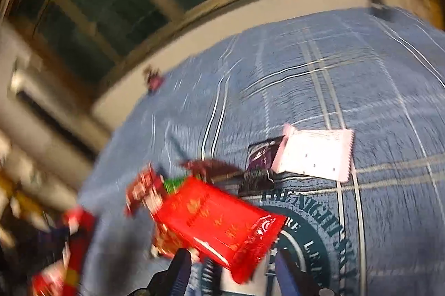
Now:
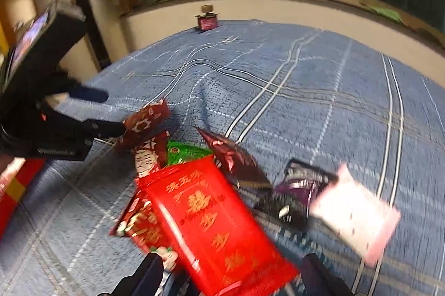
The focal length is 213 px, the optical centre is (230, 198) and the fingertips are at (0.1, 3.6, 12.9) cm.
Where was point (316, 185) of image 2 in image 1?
[266, 150]
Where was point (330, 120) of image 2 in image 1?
[268, 100]
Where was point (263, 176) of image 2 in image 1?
[234, 168]
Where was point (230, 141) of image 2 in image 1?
[205, 160]
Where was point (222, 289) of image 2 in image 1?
[233, 255]
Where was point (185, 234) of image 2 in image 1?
[193, 231]
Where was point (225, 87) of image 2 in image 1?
[186, 124]
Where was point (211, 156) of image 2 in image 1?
[193, 175]
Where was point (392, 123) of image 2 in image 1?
[314, 70]
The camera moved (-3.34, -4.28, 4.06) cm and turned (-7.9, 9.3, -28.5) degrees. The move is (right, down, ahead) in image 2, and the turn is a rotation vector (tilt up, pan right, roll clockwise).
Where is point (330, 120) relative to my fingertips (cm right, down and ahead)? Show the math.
Same point in image 1: (268, 100)
Lens distortion: too large to triangulate
Depth ≈ 19.1 cm
Right of the camera ≈ 10.3 cm
Down from the camera ≈ -8.1 cm
Offset = (right, down, depth) - fingertips = (10.3, -8.1, 19.1) - (0.1, 3.6, 12.9) = (10.2, -11.7, 6.2) cm
Would closing now pinch that exact spot? no
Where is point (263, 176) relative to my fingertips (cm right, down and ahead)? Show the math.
Same point in image 1: (234, 168)
Lens distortion: small
Corrected for the turn = (234, 168) rotated by (7.9, -9.3, 28.5) degrees = (222, 135)
Disparity in x = 222 - 263 = -41 px
Pixels from centre = 222 - 230 = -8 px
Depth = (focal length × move right - pixels from centre × move ahead) / disparity = (213 × (-3.34) - (-8) × 4.06) / (-41) = (-711.42 - (-32.48)) / (-41) = -678.94 / (-41) = 16.6 cm
Right of the camera = (x - centre x) × depth / focal length = (263 - 230) × 16.6 / 213 = 2.6 cm
Down from the camera = (y - centre y) × depth / focal length = (176 - 198) × 16.6 / 213 = -1.7 cm
Offset = (right, down, depth) - fingertips = (2.6, -1.7, 16.6) - (0.1, 3.6, 12.9) = (2.5, -5.3, 3.7) cm
Would closing now pinch that exact spot? no
